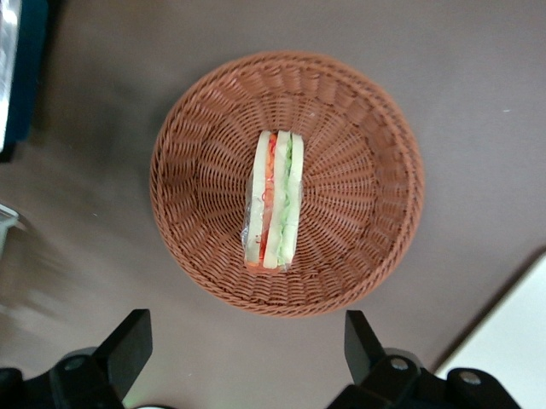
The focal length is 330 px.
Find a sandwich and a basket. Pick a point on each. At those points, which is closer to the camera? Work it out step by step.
Sandwich: pixel (273, 199), depth ≈ 32.5 cm
Basket: pixel (358, 128), depth ≈ 36.7 cm
Compare the depths: 32.5 < 36.7
Closer to the camera: sandwich
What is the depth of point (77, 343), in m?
0.516
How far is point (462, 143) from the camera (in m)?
0.371
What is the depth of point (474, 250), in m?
0.405
